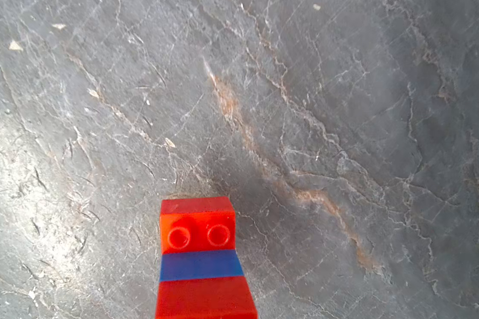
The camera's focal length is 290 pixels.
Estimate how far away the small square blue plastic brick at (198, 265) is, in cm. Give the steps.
Real span ≈ 3.0 cm
Edges: (161, 268), (239, 262)
Span in pixels = √((239 − 161)² + (268 − 262)²) = 78 px
Depth = focal length × real span ÷ span in pixels = 290 × 3.0 ÷ 78 = 11.2 cm
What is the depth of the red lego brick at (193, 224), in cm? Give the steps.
Real span ≈ 3.1 cm
Edges: (160, 227), (234, 222)
Span in pixels = √((234 − 160)² + (227 − 222)²) = 74 px
Depth = focal length × real span ÷ span in pixels = 290 × 3.1 ÷ 74 = 12.1 cm
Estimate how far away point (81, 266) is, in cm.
18.3
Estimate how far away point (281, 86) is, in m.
0.164
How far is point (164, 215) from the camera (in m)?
0.121
